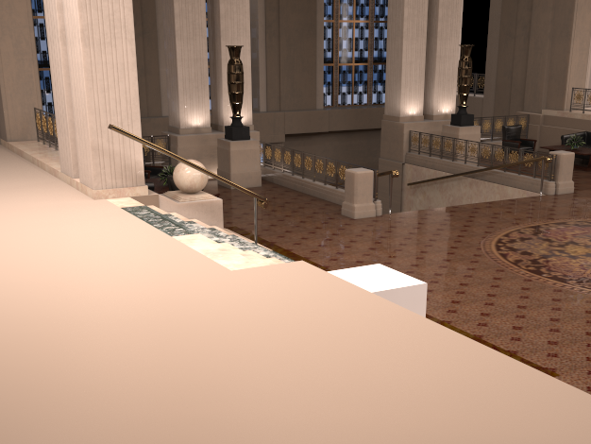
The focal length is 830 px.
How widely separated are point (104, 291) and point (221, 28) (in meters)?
12.3

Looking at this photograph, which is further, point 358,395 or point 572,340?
point 572,340

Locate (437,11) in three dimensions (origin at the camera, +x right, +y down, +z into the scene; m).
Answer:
(3.49, -5.07, 21.20)

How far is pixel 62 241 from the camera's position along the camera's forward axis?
29.5 feet

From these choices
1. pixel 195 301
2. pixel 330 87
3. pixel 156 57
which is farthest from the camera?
pixel 330 87

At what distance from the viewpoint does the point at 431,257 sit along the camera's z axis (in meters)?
12.1

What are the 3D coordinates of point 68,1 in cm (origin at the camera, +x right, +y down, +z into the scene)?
(-285, -273, 1108)

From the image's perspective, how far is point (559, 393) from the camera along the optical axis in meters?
5.04

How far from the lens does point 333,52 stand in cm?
2838

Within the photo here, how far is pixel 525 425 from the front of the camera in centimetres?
460

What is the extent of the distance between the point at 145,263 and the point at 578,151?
14490 millimetres

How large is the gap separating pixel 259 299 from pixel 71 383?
2.07 m

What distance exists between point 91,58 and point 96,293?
4.70m

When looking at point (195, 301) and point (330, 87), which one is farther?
point (330, 87)

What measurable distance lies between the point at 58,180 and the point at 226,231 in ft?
9.30

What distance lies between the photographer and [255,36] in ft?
87.2

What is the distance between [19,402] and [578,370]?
530cm

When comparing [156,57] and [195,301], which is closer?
[195,301]

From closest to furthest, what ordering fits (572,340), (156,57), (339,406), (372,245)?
(339,406) → (572,340) → (372,245) → (156,57)

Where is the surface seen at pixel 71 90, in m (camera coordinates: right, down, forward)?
(-2.98, -1.72, 11.55)

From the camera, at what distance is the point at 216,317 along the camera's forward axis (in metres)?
6.49

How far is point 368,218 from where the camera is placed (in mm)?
14710

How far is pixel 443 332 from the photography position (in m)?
6.15
